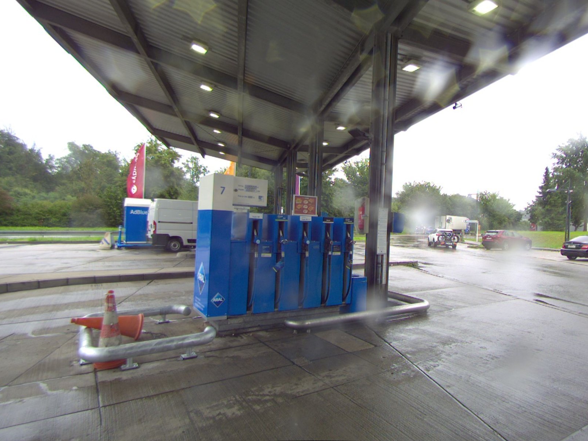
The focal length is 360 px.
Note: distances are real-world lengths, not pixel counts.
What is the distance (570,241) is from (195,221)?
22.3m

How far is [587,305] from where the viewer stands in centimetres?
679

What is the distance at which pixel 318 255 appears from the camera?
216 inches

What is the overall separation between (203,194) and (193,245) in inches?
26.1

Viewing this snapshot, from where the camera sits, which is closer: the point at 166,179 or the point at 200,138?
the point at 200,138

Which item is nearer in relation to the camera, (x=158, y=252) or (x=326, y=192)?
(x=158, y=252)

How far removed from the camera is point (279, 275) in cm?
507

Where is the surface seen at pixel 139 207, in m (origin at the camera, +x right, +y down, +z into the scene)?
(-8.03, -0.67, 19.39)

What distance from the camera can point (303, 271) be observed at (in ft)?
17.2

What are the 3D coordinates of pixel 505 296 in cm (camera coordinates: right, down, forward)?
(440, 151, 724)

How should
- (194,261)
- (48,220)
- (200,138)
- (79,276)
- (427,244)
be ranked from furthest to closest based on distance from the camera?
1. (48,220)
2. (427,244)
3. (200,138)
4. (79,276)
5. (194,261)

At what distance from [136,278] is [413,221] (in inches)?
2878

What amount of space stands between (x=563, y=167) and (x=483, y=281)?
4752cm

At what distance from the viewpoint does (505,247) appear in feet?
92.3

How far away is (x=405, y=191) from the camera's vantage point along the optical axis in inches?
2902

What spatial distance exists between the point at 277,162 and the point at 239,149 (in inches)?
98.3

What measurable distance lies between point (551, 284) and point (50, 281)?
39.2 ft

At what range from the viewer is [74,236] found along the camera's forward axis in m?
23.4

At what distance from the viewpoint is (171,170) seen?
148 feet

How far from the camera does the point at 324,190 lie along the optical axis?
52.7 metres

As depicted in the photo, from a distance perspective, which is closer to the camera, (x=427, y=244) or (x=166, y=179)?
(x=427, y=244)

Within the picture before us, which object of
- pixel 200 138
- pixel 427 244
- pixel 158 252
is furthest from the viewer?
pixel 427 244

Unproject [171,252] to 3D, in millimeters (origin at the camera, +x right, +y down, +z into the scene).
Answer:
(-5350, 1339, 16261)
